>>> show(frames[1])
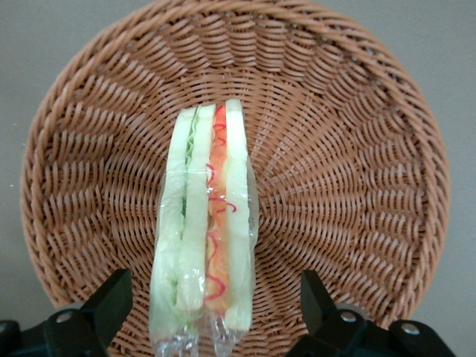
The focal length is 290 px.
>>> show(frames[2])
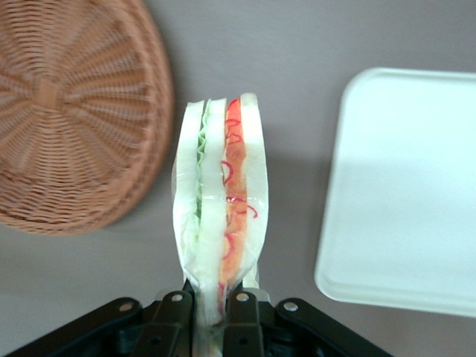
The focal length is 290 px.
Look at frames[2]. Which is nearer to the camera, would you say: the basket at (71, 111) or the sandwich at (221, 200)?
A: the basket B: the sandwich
B
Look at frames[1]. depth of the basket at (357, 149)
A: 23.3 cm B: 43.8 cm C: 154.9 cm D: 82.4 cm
A
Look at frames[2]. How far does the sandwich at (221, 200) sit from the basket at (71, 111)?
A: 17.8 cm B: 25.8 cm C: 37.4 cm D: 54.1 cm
B
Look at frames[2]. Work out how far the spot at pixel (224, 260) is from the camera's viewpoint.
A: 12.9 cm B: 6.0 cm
A
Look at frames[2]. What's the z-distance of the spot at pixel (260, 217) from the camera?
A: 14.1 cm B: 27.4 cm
A
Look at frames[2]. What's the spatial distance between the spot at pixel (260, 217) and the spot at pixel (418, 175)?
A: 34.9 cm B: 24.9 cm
B
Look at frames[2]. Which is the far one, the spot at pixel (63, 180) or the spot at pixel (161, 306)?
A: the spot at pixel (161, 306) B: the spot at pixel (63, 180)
B
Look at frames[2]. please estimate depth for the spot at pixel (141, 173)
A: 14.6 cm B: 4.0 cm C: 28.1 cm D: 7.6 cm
C
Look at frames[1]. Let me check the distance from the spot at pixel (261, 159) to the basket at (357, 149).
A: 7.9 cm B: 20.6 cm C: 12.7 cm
A
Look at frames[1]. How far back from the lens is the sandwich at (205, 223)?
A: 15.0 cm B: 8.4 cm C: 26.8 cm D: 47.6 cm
A
